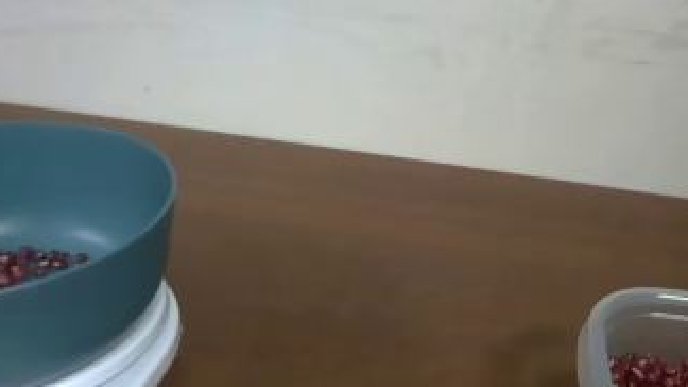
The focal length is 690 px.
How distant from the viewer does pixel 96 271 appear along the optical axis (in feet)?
0.912

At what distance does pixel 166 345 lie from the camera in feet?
1.158

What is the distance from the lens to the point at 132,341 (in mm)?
332

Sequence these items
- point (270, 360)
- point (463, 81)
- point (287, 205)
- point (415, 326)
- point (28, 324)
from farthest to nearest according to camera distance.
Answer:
point (463, 81) > point (287, 205) > point (415, 326) > point (270, 360) > point (28, 324)

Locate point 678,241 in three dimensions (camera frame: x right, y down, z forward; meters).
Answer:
(0.262, 0.037, 0.513)

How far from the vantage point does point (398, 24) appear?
591 millimetres

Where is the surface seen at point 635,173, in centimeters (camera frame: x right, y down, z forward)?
(25.8, -1.8, 58.7)

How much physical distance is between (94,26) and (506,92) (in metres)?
0.378

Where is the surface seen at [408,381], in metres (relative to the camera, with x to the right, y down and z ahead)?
(0.035, 0.102, 0.365)

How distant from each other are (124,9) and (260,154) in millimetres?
176

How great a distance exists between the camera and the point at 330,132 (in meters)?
0.649

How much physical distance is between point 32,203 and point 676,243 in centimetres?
44.5

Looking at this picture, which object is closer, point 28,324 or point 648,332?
point 28,324

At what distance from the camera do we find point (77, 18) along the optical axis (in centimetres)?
66.7

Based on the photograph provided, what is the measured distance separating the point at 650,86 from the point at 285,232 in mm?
323

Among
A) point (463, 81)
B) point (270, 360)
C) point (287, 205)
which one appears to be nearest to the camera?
point (270, 360)

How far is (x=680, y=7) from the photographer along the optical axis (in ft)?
1.721

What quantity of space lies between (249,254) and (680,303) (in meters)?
0.280

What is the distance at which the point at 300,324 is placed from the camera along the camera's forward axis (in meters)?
0.410

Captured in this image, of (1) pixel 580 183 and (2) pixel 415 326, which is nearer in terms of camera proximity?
(2) pixel 415 326

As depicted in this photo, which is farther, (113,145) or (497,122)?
(497,122)

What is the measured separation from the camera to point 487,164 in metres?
0.621

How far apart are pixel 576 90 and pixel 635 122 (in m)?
0.058
